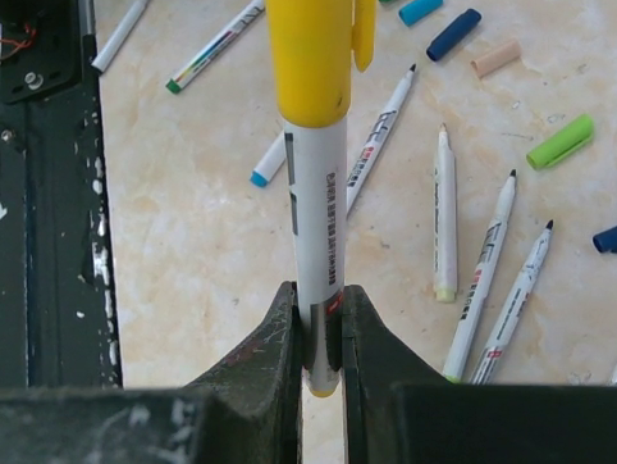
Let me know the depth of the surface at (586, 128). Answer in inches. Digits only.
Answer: 11
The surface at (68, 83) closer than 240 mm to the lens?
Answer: no
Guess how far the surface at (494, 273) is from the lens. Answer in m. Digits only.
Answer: 0.28
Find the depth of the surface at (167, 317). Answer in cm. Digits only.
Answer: 34
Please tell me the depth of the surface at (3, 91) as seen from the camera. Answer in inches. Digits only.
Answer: 17
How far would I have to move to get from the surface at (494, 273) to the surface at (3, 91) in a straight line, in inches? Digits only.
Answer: 16
